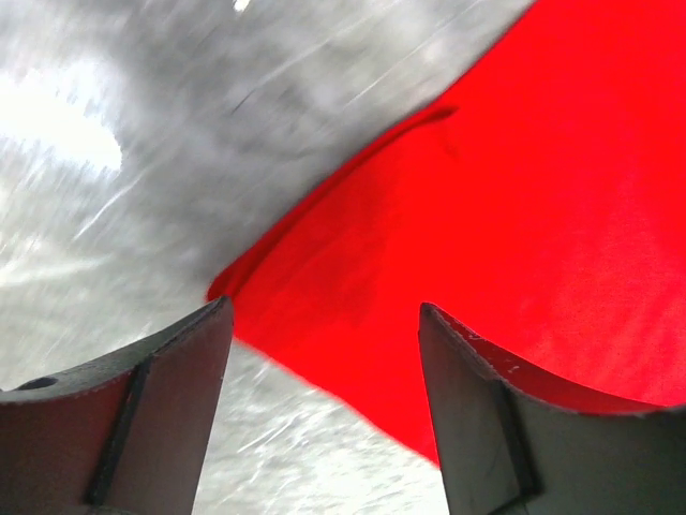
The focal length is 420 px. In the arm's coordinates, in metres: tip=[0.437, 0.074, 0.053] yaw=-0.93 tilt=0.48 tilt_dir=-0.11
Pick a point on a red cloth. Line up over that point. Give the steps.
Red cloth: pixel (520, 208)
Spot straight below the gripper: (299, 257)
Error right in the picture: about 0.111 m
Error up in the picture: about 0.010 m
Picture right, in the arm's axes = (cos(yaw), sin(yaw)) = (cos(-0.93), sin(-0.93)) = (0.598, -0.802)
Picture up, in the arm's axes = (-sin(yaw), cos(yaw)) = (0.802, 0.598)
Move = error right * picture right + error up * picture up = 0.111 * (0.598, -0.802) + 0.010 * (0.802, 0.598) = (0.074, -0.083) m
Goal = tip + move = (0.437, 0.074) + (0.074, -0.083) = (0.511, -0.009) m
Length of the move = sqrt(0.074^2 + (-0.083)^2) = 0.111 m
Lined up before moving (within 0.02 m)? 0.111 >= 0.02, so no
